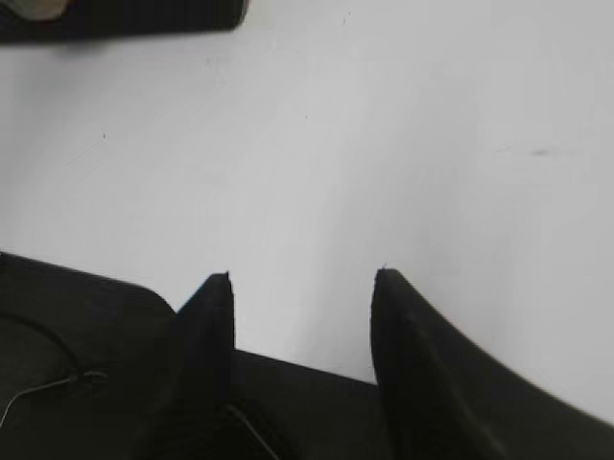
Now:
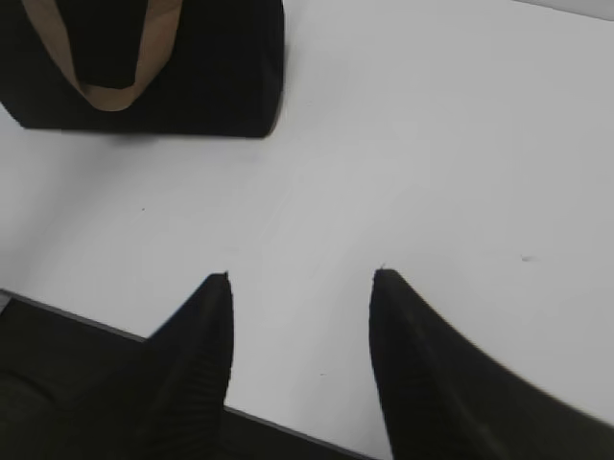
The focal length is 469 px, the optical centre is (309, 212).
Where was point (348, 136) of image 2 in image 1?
[333, 18]
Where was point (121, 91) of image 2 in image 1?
out of view
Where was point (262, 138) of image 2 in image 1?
[233, 28]
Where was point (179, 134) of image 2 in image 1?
[133, 36]
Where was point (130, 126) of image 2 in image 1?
[74, 32]
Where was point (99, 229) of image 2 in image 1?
[61, 162]
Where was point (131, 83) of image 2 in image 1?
out of view
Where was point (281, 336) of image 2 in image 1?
[273, 266]
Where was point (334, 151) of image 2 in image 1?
[317, 40]
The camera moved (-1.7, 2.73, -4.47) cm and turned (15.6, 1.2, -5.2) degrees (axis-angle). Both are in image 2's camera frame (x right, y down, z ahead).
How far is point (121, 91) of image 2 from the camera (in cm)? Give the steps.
In image 1: out of view, so can't triangulate
Depth by eye ~ 40.5 cm
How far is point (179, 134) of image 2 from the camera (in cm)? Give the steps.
In image 1: (133, 36)
Lens distortion: small
Without the rotation = (133, 36) rotated by (-15.6, -1.2, 5.2) degrees = (144, 156)
Parallax in x = 144 - 179 = -35 px
Pixels from centre = 144 - 309 = -165 px
Depth = (focal length * move right - pixels from centre * move ahead) / parallax = (469 * (-1.7) - (-165) * (-4.47)) / (-35) = (-797.3 - 737.55) / (-35) = -1534.85 / (-35) = 43.9 cm
